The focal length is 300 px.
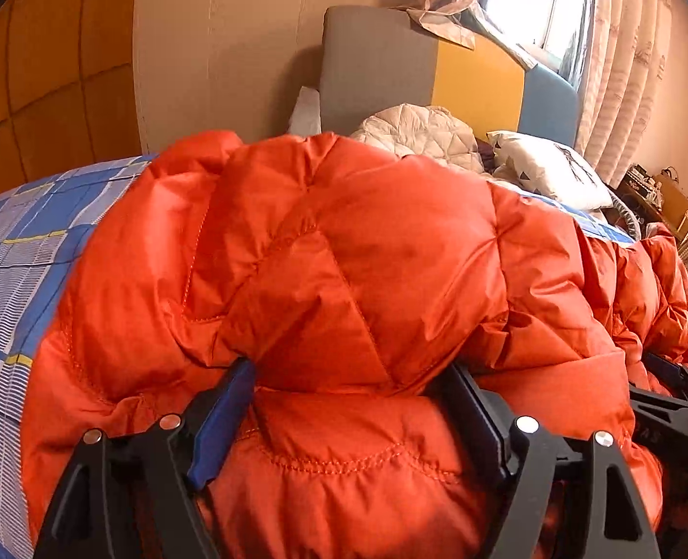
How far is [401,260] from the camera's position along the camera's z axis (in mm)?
91

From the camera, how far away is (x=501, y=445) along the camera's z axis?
6.2 cm

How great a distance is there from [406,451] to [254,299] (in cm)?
6.6

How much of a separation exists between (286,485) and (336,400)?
0.106 ft

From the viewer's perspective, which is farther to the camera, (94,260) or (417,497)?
(94,260)

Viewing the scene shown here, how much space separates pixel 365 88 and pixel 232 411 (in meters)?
1.003

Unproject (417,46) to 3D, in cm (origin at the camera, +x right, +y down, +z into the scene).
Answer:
(24.5, -78.4, 76.1)

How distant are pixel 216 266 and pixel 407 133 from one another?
78.4 centimetres

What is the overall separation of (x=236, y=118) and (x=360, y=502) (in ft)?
4.761

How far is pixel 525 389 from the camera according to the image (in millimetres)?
85

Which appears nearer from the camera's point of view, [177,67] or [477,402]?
[477,402]

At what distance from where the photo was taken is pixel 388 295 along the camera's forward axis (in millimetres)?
88

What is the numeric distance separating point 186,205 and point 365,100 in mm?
932

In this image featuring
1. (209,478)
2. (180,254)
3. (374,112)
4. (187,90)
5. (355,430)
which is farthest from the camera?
(187,90)

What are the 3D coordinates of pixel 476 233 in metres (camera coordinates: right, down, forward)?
(0.047, -0.017, 0.098)

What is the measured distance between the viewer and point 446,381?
94 millimetres

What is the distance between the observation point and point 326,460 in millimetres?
73

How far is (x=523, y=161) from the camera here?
0.700 metres

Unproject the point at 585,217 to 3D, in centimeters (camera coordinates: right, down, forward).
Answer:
(46.5, -12.6, 43.0)

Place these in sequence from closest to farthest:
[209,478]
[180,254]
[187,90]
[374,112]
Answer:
1. [209,478]
2. [180,254]
3. [374,112]
4. [187,90]

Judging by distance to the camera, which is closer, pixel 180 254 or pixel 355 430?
pixel 355 430

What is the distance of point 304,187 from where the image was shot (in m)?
0.106

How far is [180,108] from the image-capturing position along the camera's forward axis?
110.1 centimetres
